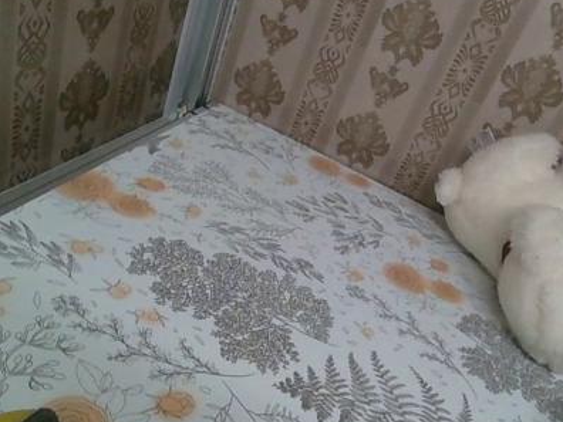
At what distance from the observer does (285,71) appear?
666mm

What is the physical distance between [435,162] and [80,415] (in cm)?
47.8

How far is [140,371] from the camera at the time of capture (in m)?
0.325

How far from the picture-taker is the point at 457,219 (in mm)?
537

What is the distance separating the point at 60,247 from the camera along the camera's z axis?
1.273 ft

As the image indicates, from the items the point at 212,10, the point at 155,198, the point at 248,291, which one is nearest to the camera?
the point at 248,291

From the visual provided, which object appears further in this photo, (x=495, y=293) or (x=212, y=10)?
(x=212, y=10)

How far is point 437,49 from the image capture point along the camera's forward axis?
590 millimetres

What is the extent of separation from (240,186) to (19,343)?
0.257 m

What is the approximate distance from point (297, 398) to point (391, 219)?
27.2 cm

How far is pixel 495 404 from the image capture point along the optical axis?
0.393 metres

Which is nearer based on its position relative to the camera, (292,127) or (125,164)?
(125,164)

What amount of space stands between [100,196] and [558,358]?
1.262 ft

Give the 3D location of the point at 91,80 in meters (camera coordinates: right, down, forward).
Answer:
(-0.178, -0.123, 0.538)

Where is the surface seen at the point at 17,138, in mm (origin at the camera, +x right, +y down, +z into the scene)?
(-221, -61, 483)

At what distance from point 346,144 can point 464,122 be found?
0.142m

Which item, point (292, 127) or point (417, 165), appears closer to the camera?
point (417, 165)

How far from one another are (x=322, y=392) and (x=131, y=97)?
0.402 metres

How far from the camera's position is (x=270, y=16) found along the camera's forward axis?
0.647 meters

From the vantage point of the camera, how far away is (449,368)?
16.11 inches

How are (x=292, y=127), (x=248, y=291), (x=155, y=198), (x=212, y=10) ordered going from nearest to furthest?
(x=248, y=291) → (x=155, y=198) → (x=212, y=10) → (x=292, y=127)

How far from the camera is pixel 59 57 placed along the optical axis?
48.3cm

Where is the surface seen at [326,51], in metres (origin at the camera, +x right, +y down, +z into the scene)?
(0.052, -0.182, 0.638)
